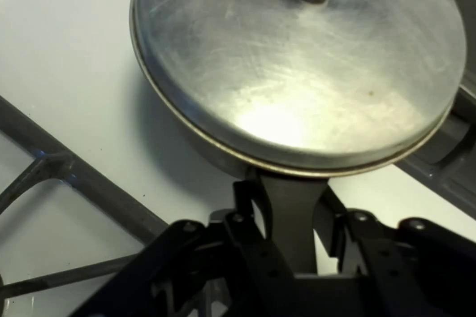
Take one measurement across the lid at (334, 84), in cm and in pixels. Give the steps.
Real size ≈ 13.5 cm
Edges: (153, 84), (458, 84)
Size in pixels = 458 − 153 = 305 px
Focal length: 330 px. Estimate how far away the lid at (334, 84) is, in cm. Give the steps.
Depth = focal length × real size / size in pixels = 330 × 13.5 / 305 = 14.6 cm
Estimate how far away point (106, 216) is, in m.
0.249
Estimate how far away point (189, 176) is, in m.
0.241
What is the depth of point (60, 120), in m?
0.246
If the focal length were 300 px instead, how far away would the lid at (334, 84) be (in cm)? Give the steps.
Depth = focal length × real size / size in pixels = 300 × 13.5 / 305 = 13.3 cm
